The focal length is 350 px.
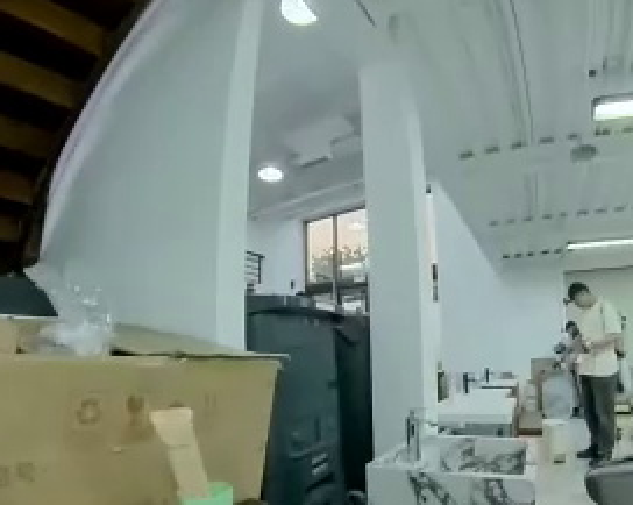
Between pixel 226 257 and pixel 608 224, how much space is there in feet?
16.634

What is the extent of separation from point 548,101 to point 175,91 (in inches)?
98.14

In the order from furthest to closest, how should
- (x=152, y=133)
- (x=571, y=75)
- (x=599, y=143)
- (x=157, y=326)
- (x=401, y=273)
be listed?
(x=599, y=143) > (x=571, y=75) > (x=401, y=273) > (x=152, y=133) > (x=157, y=326)

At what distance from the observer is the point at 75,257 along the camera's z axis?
1544 millimetres

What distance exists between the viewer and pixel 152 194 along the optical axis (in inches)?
45.80

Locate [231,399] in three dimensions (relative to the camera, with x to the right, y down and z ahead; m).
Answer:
(-0.142, 0.232, 0.532)

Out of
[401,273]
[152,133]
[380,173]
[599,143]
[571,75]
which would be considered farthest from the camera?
[599,143]

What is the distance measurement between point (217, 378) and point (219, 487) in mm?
172

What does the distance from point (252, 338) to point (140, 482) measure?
0.748 metres

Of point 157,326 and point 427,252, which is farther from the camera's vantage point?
point 427,252

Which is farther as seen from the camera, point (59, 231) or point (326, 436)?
point (59, 231)

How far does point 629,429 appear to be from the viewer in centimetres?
312.6

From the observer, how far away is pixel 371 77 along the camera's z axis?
192.3 cm

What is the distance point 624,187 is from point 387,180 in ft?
11.424

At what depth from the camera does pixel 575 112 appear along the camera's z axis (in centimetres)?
236.9

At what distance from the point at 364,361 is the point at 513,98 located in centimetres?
220.9

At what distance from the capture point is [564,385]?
14.356ft

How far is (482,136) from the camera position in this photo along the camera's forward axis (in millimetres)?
2866

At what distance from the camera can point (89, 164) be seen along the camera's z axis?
5.555ft

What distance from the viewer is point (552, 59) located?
1.960 m

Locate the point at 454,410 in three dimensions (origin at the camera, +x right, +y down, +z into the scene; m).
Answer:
(0.810, 0.903, 1.809)

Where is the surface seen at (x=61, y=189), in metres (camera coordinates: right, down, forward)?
(-1.509, -0.434, 1.944)

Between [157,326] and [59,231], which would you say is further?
[59,231]
